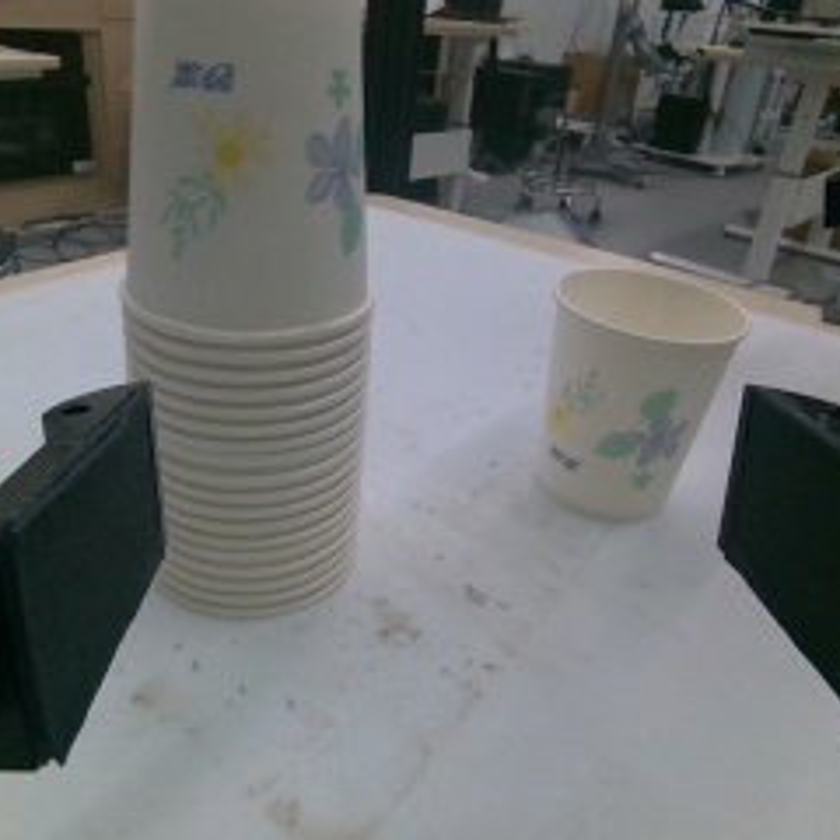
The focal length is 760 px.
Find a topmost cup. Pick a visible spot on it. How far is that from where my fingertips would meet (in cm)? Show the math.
Where the fingertips would meet: pixel (439, 469), depth ≈ 11.4 cm
Topmost cup: pixel (246, 103), depth ≈ 16.9 cm
Forward = object depth − fingertip depth = 16.9 − 11.4 = 5.5 cm
Right of the fingertips ≈ -3.8 cm
Down from the fingertips ≈ -7.8 cm
Straight-line distance = √(forward² + right² + down²) = √(5.5² + (-3.8)² + (-7.8)²) = 10.3 cm
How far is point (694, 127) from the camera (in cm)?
454.2
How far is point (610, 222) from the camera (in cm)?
326.0
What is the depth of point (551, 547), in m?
0.278
